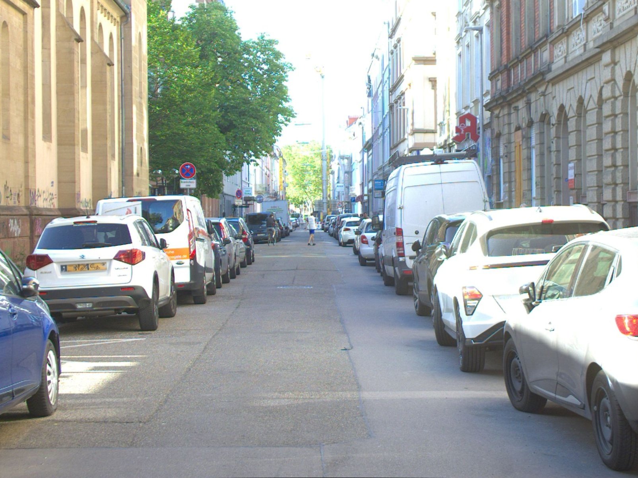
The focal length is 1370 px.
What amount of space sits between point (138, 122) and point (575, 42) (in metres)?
22.9

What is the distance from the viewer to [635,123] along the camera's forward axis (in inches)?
938

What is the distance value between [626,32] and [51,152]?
54.6 ft

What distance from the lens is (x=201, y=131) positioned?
54985 mm

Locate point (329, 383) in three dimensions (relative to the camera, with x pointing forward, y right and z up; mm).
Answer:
(12409, 99, -1309)

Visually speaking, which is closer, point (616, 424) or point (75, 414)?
point (616, 424)

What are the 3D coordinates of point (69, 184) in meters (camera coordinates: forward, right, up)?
(37.23, -6.80, 1.48)

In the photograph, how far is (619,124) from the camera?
963 inches

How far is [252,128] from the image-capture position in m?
66.2

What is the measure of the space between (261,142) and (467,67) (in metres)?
16.7

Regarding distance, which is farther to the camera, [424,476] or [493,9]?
[493,9]

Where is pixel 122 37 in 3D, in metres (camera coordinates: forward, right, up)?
(47.05, -6.78, 6.90)

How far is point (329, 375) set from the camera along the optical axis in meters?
13.1

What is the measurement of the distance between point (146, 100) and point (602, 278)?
42.1 m

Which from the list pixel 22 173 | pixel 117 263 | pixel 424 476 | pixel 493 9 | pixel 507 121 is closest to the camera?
pixel 424 476

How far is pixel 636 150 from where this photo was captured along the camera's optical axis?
23.9 metres

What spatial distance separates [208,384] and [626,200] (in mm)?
13706

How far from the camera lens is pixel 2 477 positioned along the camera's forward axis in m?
7.91

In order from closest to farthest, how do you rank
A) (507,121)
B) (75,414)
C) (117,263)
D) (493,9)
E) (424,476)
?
(424,476), (75,414), (117,263), (507,121), (493,9)

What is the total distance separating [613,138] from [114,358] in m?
14.7

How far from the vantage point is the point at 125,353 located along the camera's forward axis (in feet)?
50.3

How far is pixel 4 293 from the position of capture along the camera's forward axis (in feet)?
29.9

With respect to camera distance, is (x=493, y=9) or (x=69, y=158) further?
(x=493, y=9)
